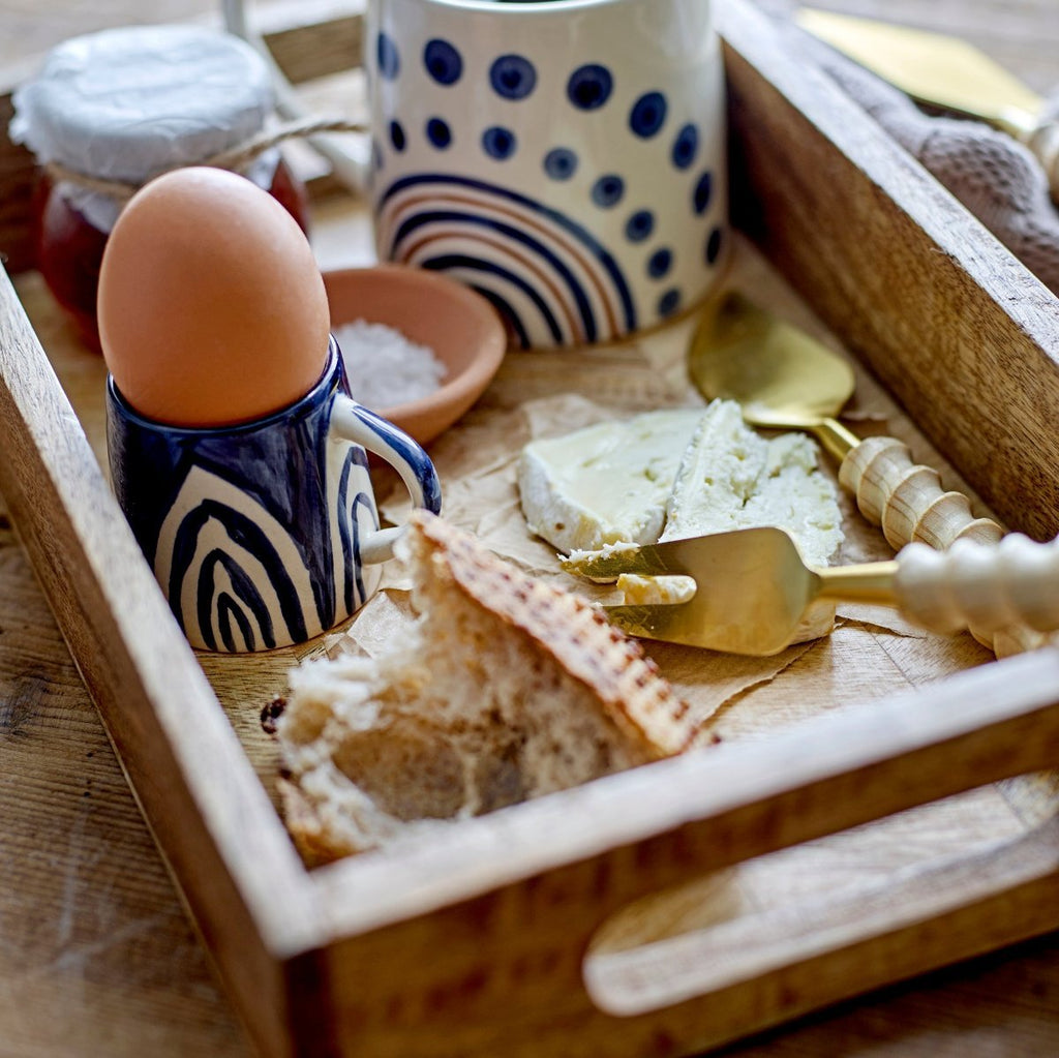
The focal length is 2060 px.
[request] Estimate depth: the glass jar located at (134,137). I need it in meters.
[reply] Approximately 0.470 m
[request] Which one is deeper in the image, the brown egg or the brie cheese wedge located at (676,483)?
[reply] The brie cheese wedge
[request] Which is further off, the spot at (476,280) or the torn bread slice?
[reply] The spot at (476,280)
